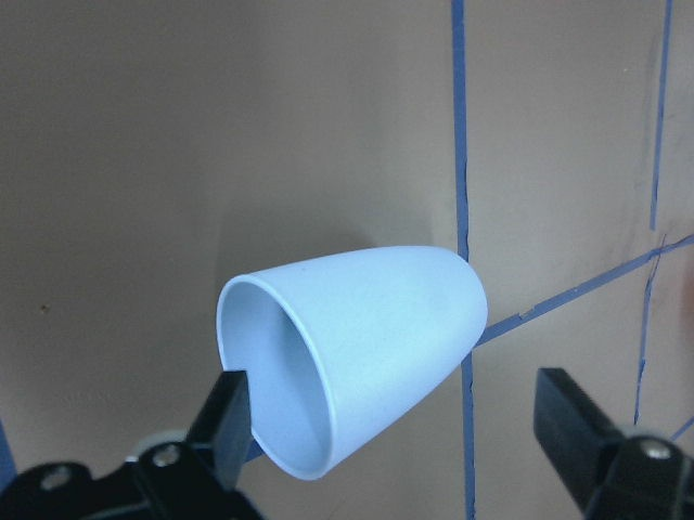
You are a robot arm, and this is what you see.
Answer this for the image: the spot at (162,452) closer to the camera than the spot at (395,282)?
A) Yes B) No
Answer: A
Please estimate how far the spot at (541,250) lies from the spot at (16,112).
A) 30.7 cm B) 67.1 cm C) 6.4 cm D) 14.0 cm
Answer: A
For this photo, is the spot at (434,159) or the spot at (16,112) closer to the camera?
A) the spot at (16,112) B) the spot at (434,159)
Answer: A
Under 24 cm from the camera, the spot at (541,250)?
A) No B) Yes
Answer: A
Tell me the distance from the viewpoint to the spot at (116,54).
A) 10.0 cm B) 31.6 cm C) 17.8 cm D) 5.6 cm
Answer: C
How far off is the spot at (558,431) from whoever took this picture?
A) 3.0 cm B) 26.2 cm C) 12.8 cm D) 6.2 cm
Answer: C
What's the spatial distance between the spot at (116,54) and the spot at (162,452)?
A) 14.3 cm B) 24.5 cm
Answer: A
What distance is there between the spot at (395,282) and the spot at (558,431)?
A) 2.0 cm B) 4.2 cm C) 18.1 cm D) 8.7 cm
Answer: D
